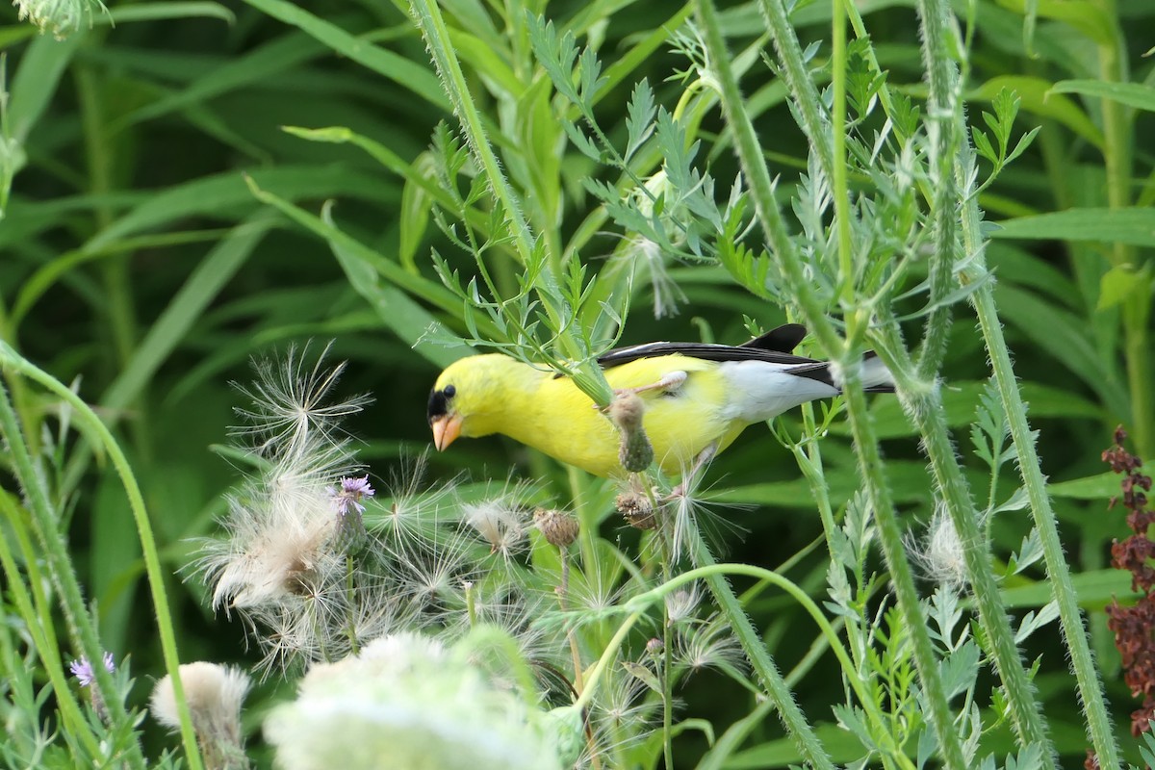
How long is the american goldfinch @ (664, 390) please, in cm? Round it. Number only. 13
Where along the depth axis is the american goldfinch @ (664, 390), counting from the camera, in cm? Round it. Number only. 58
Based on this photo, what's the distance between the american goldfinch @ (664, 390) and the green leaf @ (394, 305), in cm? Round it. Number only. 9
